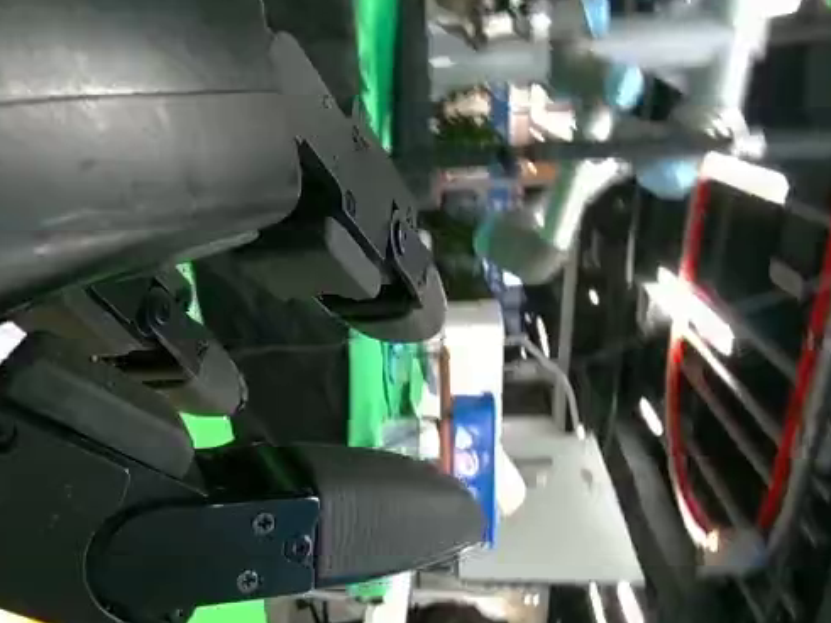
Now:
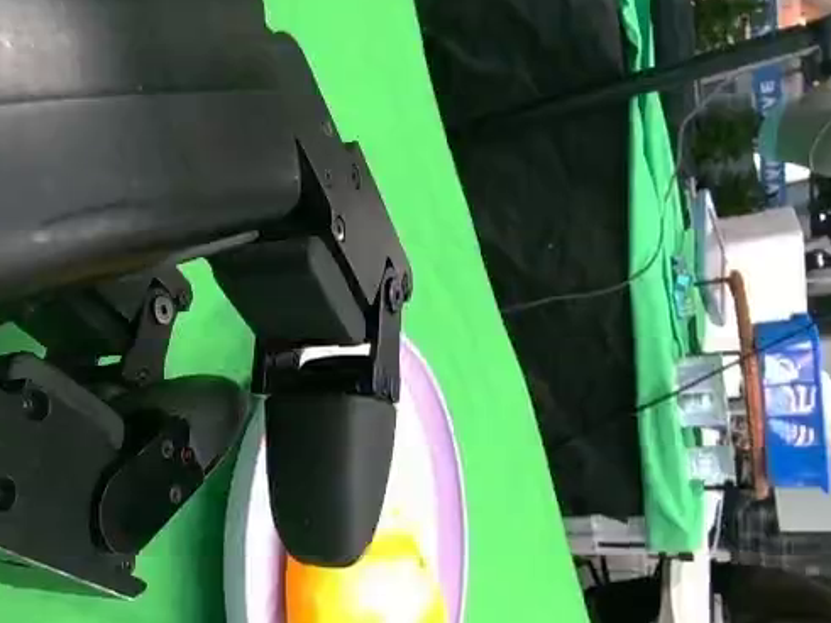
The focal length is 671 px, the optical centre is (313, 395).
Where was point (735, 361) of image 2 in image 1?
[431, 425]
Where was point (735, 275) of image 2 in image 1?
[443, 350]
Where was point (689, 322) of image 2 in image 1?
[403, 387]
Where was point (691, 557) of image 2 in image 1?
[381, 601]
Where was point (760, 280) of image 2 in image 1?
[467, 360]
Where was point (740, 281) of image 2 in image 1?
[447, 357]
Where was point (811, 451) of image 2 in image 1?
[481, 510]
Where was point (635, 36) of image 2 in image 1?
[373, 121]
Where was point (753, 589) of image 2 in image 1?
out of view
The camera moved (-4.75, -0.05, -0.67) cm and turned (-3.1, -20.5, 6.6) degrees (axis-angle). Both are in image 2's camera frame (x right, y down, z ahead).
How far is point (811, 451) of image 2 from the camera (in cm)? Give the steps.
Same point in image 1: (481, 510)
Lens distortion: too large to triangulate
Estimated depth ≈ 91.3 cm
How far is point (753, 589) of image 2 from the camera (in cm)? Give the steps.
Same point in image 1: out of view, so can't triangulate
Estimated depth ≈ 272.4 cm
